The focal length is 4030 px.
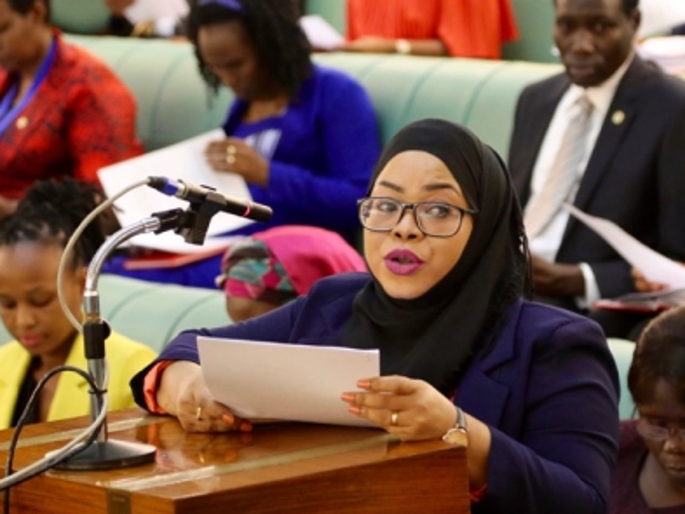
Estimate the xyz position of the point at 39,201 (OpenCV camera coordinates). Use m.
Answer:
(-0.49, -0.09, 6.46)

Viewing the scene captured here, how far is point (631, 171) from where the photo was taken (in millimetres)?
7648

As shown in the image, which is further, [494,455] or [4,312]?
[4,312]

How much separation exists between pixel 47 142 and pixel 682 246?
268 cm

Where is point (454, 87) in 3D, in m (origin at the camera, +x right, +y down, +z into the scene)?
(0.25, -0.38, 8.99)

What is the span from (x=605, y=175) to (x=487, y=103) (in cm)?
108

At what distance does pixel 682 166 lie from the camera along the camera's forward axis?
753 cm

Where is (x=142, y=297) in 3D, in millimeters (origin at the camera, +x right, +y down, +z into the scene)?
(-360, 72, 7246)

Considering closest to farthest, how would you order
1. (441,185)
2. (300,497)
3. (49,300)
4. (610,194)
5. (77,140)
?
(300,497) → (441,185) → (49,300) → (610,194) → (77,140)

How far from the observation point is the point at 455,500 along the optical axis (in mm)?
3646

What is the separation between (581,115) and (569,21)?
19 centimetres

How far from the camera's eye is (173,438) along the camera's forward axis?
12.9 ft

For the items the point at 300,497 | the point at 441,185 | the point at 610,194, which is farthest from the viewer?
the point at 610,194

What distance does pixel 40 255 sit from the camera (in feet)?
20.5

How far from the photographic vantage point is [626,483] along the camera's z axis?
5.63 meters

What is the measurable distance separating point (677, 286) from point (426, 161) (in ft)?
9.32

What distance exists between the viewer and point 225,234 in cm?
885

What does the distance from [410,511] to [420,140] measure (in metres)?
0.80

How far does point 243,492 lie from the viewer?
3.36m

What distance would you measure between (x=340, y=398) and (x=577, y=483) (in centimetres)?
46

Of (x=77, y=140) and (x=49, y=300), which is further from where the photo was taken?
(x=77, y=140)

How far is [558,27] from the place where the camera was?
26.2 feet

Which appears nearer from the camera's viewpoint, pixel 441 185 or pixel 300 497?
pixel 300 497
